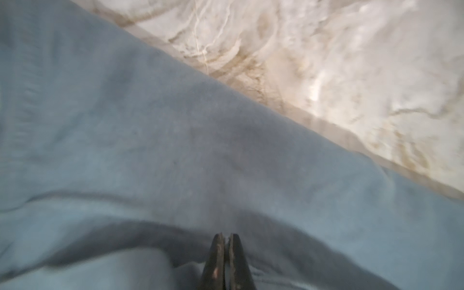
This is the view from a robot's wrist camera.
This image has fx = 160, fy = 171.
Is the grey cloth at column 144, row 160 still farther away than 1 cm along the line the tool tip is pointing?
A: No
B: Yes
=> B: Yes
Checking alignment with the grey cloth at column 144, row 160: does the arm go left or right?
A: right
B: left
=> B: left
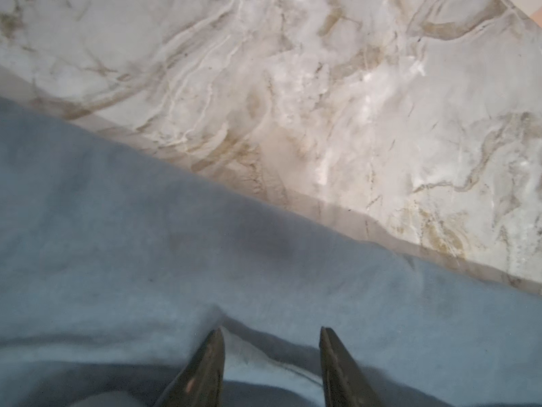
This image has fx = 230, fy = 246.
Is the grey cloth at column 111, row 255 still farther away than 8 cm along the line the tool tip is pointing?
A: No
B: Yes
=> A: No
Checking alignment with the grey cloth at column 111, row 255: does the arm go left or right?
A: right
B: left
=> B: left
